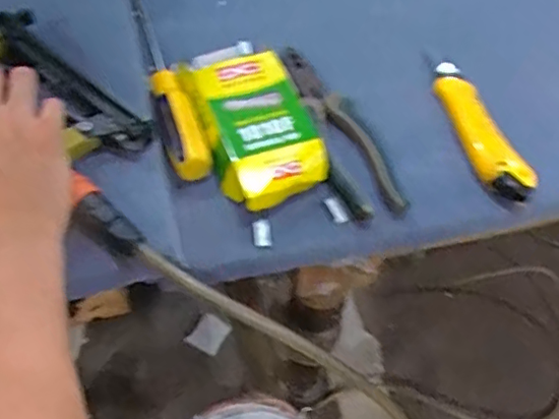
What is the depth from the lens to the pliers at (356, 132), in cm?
52.1
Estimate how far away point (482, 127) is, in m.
0.523
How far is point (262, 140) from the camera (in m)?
0.491
